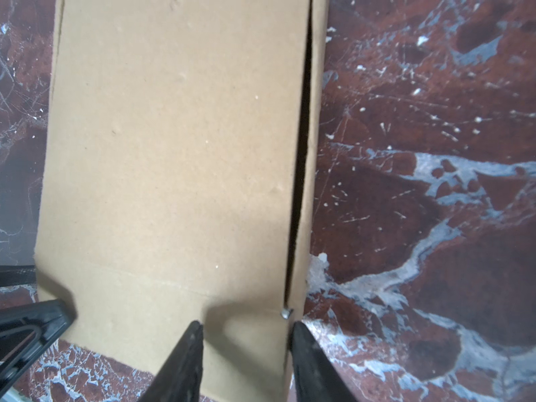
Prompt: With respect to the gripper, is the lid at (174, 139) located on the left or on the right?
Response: Left.

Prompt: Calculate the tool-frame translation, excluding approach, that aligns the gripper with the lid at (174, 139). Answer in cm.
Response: Left: 3.1 centimetres; up: 6.4 centimetres.

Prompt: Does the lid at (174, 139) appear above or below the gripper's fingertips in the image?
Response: Above.

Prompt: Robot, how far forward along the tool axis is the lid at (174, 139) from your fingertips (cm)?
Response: Approx. 4.6 centimetres.

